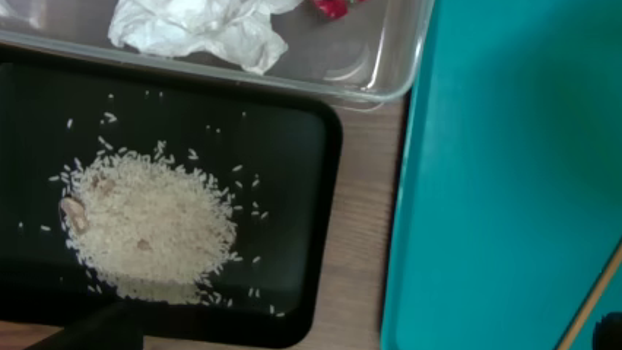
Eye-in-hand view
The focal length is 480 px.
Question: How far into the scene is the spot at pixel x=565, y=139, counting from the camera? Answer in centimetres.
Answer: Roughly 37.5 cm.

Question: More than 80 cm between the camera and the spot at pixel x=38, y=18? Write 1 for yes and 0 for no.
Answer: 0

Question: For this image, determine the depth of the spot at pixel x=94, y=320. Answer in centimetres.
Answer: Roughly 8.8 cm.

Question: From the camera, how far is the spot at pixel x=470, y=315? Answer in centimetres.
Answer: Roughly 39.6 cm.

